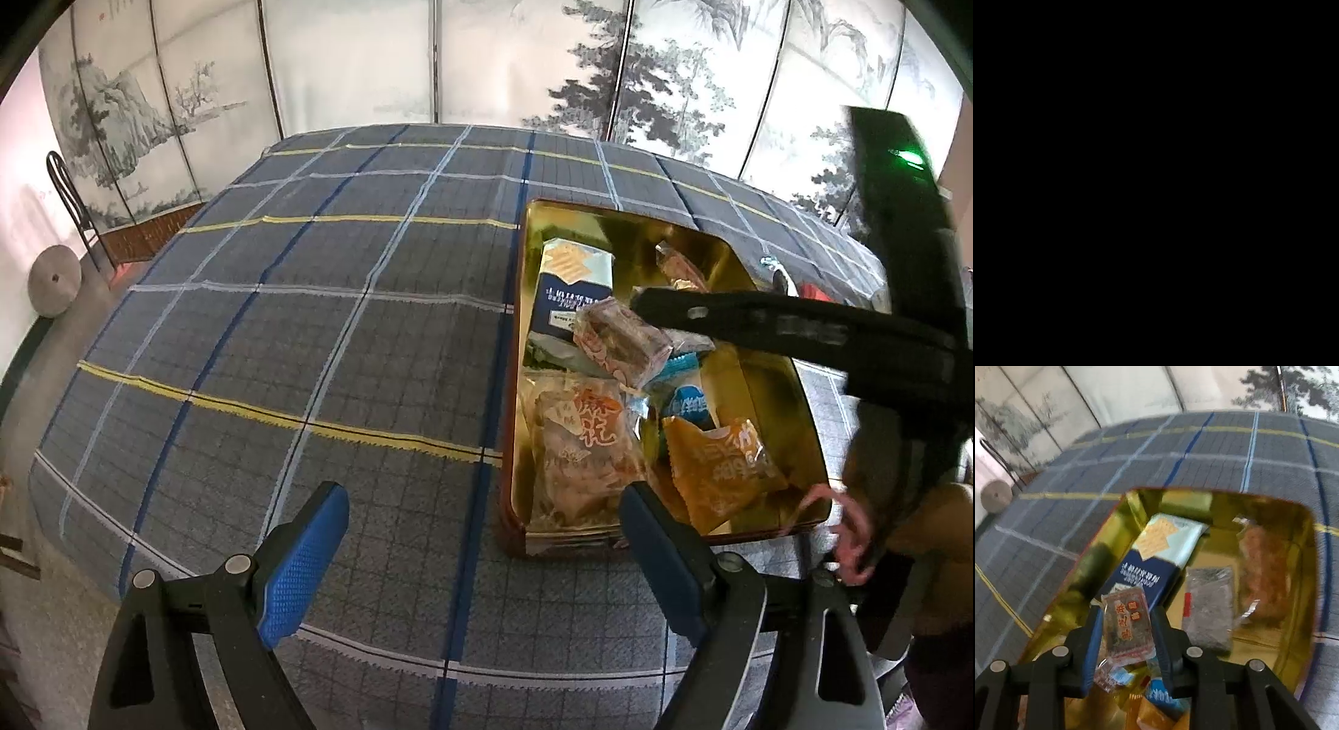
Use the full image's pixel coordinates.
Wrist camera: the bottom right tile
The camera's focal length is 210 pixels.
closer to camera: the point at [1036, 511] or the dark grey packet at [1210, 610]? The dark grey packet at [1210, 610]
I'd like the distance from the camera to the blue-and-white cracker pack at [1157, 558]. 182 mm
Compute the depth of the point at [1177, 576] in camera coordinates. 177 mm
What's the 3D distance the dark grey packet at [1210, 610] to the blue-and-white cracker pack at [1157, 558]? 69 mm
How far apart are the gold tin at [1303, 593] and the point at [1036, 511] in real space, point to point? 443 mm
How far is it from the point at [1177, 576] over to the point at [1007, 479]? 2951 mm
